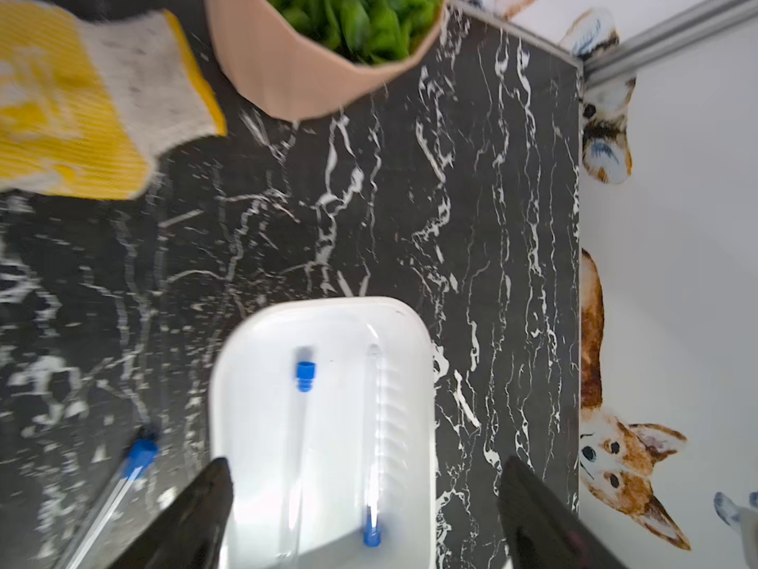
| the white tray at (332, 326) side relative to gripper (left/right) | Left. |
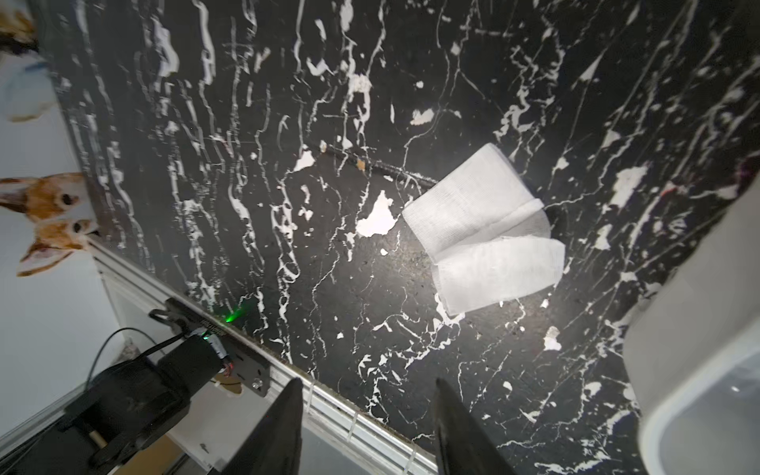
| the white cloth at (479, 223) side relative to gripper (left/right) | Right. |
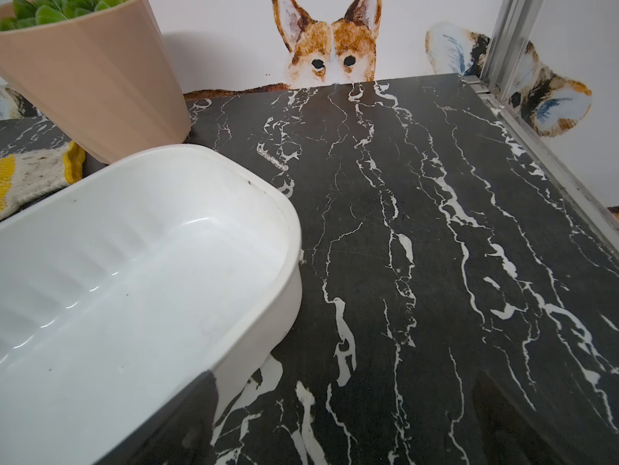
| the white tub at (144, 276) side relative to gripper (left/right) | Left. |
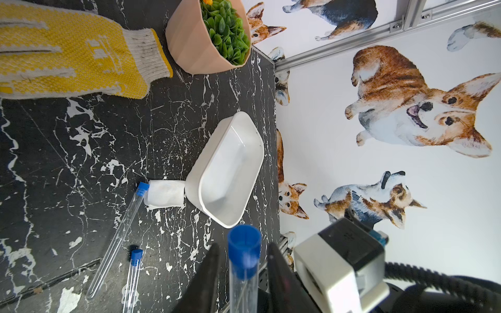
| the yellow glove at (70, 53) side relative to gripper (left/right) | Left. |
